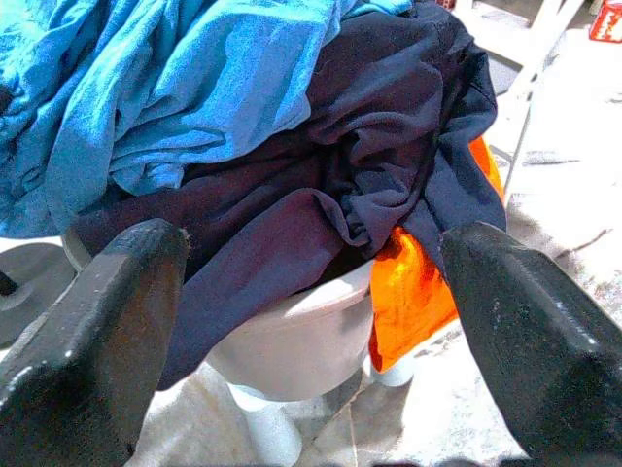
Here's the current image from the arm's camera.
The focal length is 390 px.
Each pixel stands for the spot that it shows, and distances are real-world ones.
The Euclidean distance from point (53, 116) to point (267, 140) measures 4.4 in.
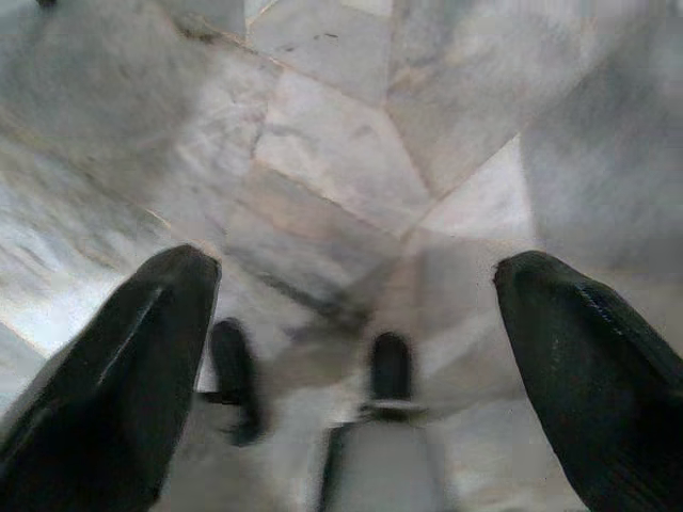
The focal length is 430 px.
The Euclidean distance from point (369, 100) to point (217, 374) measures 18.8 in.
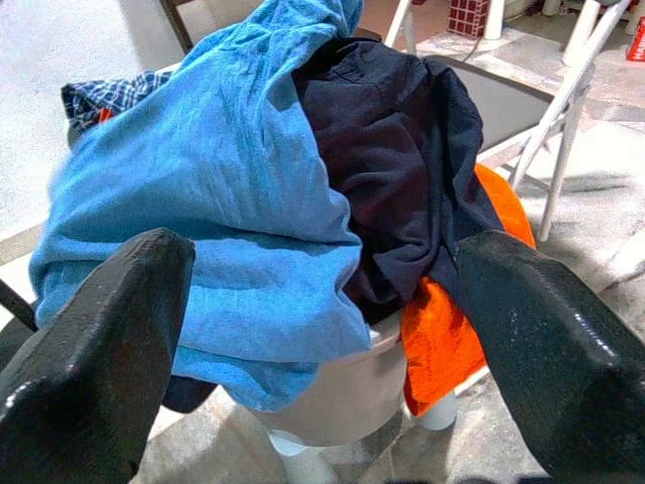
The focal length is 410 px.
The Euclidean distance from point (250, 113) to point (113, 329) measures 6.7 in.
